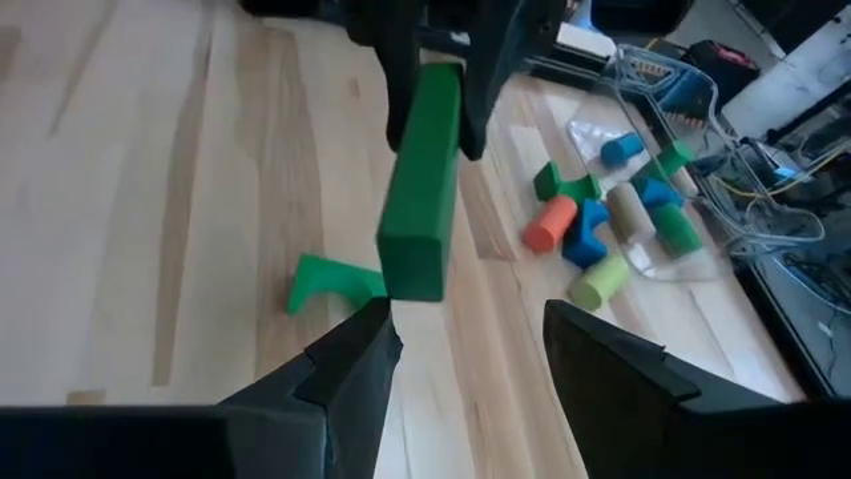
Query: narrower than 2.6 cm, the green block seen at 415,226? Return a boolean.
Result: True
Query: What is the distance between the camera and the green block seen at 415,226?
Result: 8.8 cm, roughly.
